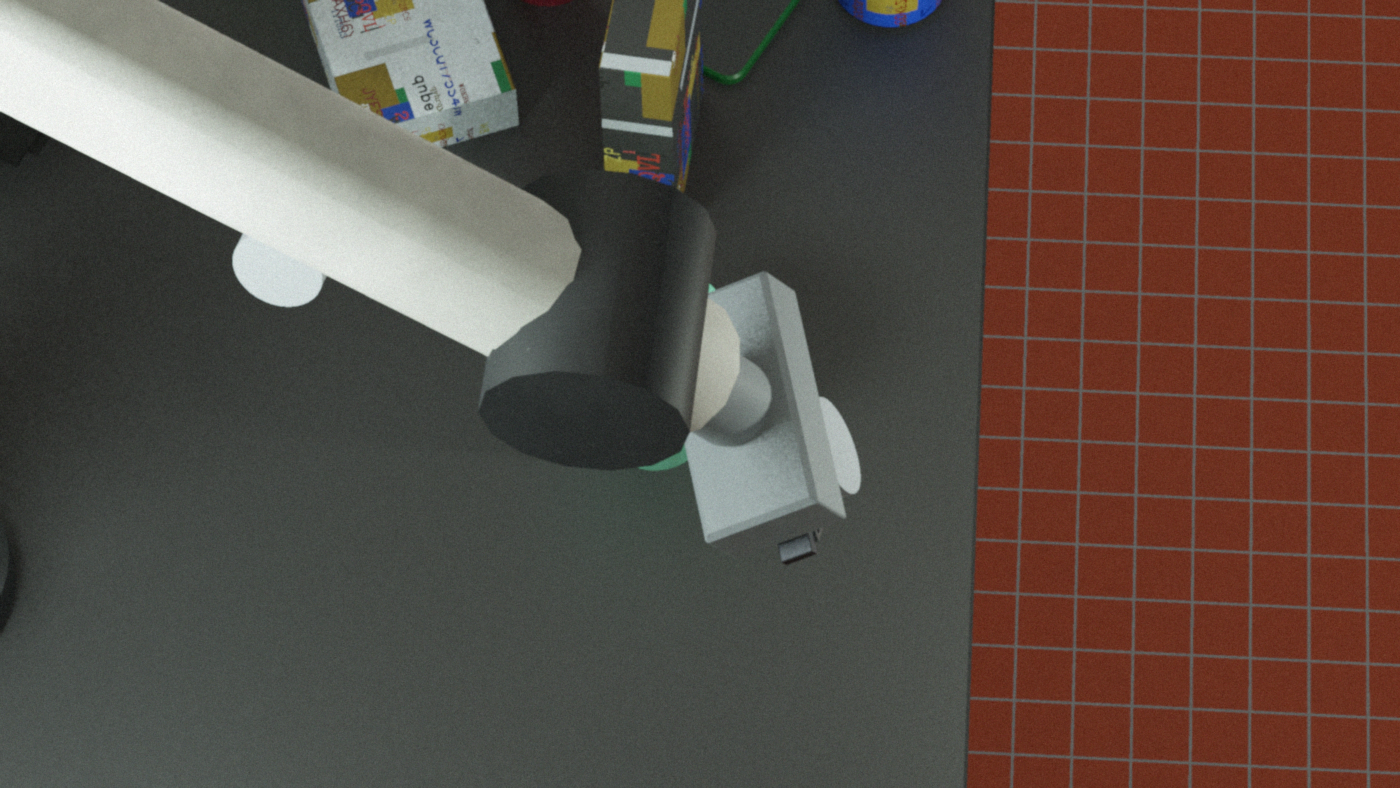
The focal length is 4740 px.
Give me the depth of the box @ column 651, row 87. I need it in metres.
2.48 meters

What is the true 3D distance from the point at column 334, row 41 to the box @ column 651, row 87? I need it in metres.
0.24 meters

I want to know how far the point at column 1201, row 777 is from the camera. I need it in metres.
3.42 meters

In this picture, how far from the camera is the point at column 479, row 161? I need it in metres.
2.64 meters

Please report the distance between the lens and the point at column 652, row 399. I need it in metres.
2.01 meters

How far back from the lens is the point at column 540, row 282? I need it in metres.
2.01 meters

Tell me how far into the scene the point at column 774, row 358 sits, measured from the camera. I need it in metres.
2.18 meters

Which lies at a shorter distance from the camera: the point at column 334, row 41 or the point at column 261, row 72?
the point at column 261, row 72

